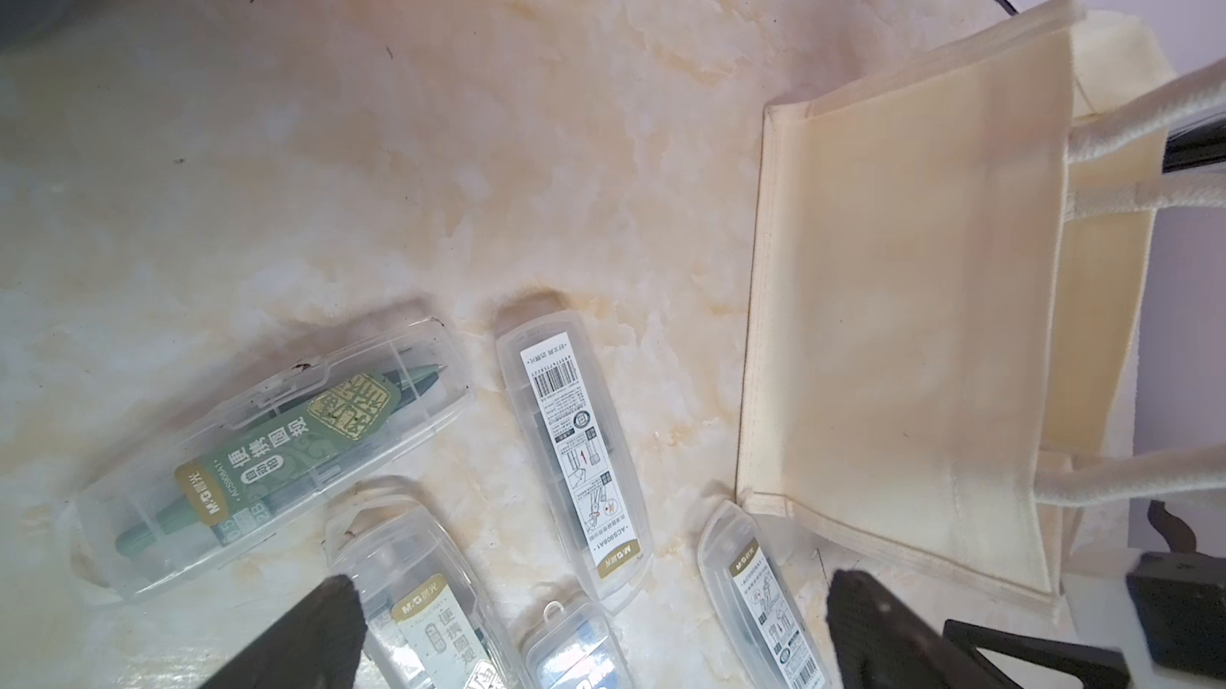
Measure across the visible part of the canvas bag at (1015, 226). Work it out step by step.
Physical size ≈ 22.8 cm
Endpoints: (1015, 16), (1015, 602)
Size in pixels = 602 − 16 = 586 px
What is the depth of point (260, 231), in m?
0.191
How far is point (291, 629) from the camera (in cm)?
7.9
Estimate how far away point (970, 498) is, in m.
0.210
